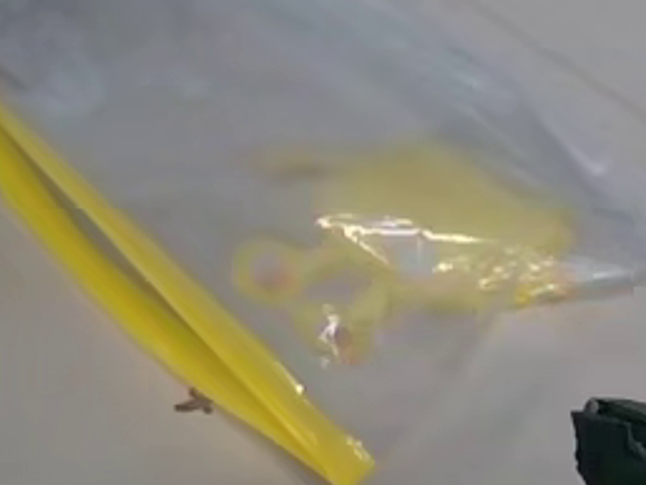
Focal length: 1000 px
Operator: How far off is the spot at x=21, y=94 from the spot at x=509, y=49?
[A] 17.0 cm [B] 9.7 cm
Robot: [A] 17.0 cm
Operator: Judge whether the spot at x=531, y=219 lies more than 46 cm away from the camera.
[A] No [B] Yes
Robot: [A] No
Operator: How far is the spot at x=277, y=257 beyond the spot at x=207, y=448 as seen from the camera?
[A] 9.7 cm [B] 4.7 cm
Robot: [B] 4.7 cm
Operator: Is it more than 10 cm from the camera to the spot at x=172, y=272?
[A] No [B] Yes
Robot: [B] Yes
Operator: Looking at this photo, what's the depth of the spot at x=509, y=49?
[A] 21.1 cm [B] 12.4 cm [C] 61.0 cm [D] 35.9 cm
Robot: [D] 35.9 cm
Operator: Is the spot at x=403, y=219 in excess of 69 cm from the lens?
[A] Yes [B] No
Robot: [B] No
